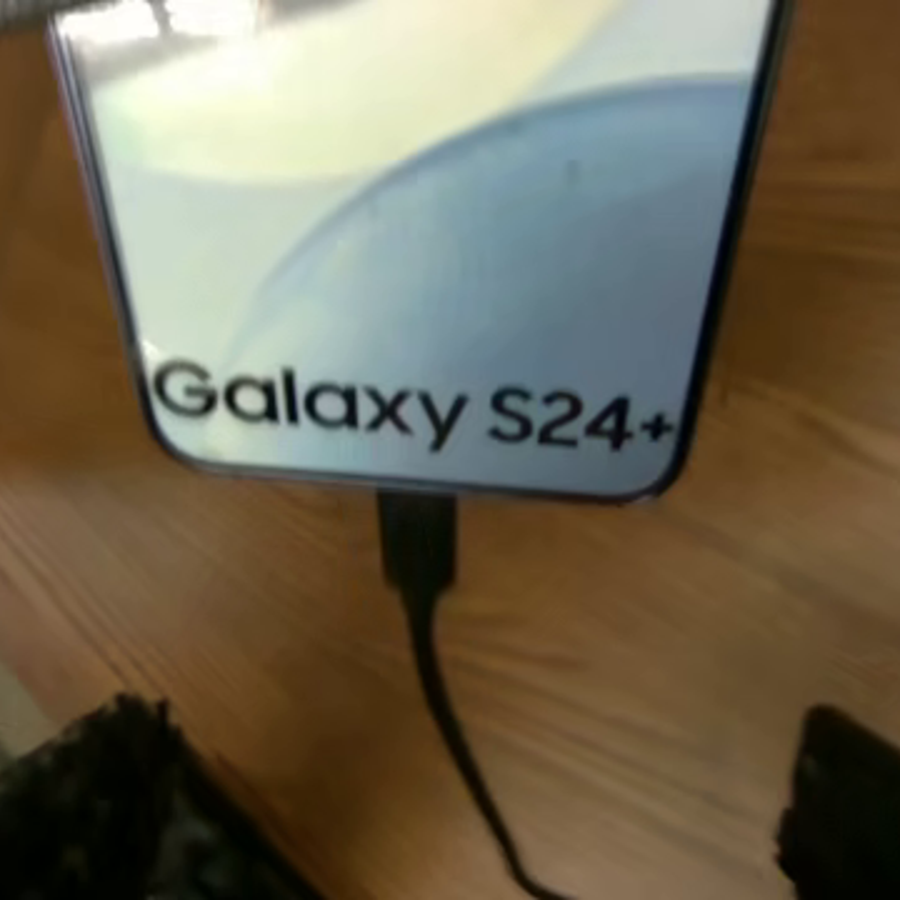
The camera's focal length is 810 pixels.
To center the phone located at <416, 186> on the tool axis, the gripper moves 1 cm left and 6 cm up.
